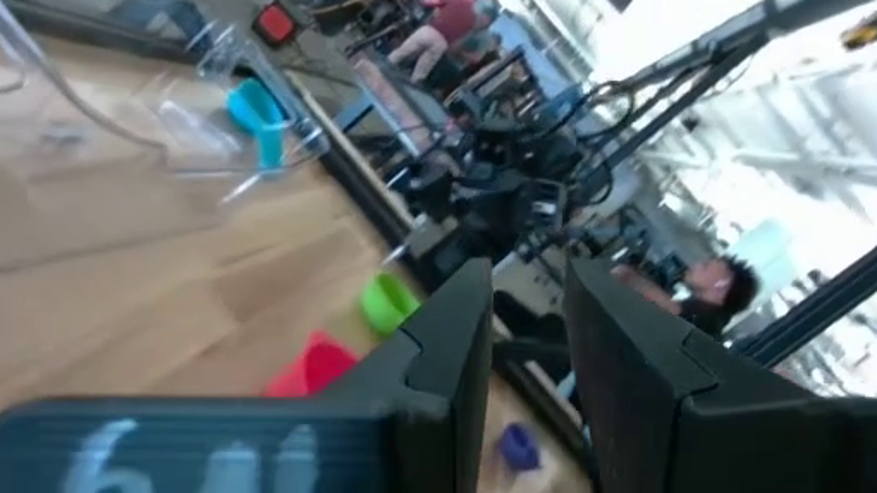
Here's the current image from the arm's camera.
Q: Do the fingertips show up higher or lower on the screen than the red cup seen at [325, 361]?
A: higher
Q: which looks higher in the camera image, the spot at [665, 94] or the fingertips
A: the spot at [665, 94]
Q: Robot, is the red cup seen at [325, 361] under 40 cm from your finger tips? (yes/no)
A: yes
